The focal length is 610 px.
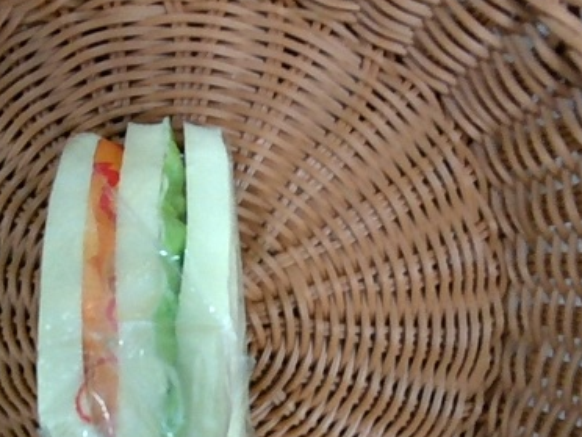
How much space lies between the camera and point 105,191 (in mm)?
152

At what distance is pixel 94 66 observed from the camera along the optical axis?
192 millimetres

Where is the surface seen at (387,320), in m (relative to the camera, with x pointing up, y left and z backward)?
(-0.035, -0.032, -0.210)

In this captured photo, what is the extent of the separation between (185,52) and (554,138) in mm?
113

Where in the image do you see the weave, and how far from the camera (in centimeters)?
[431, 249], 20.9 centimeters

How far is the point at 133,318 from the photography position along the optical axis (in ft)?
0.438

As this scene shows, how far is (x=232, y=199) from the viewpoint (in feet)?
0.526

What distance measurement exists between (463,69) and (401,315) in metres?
0.082

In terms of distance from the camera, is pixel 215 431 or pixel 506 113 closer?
pixel 215 431

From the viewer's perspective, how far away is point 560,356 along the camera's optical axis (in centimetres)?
19.9

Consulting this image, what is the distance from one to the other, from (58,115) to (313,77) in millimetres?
84

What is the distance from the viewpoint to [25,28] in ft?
0.616

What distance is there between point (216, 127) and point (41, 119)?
0.190ft

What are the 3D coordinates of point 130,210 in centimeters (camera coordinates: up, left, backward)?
(0.2, 4.0, -14.8)

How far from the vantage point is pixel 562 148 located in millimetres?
178

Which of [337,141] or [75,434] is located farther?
[337,141]

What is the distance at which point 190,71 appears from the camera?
0.644 ft

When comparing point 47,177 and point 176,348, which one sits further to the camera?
point 47,177
